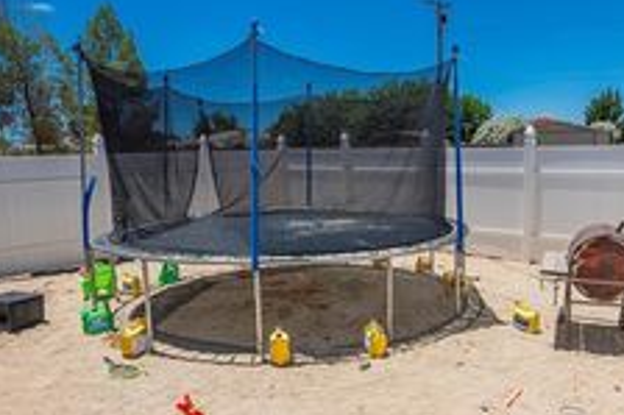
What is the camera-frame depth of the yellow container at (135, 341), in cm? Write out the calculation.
Edge pixels: (133, 319), (133, 359)
Actual size parallel to the image plane ≈ 34.9 cm
Size in the image = 359 − 319 = 40 px
Focal length ≈ 590 px
Distance = focal length × actual size ÷ size in the image = 590 × 34.9 ÷ 40 = 514.8 cm
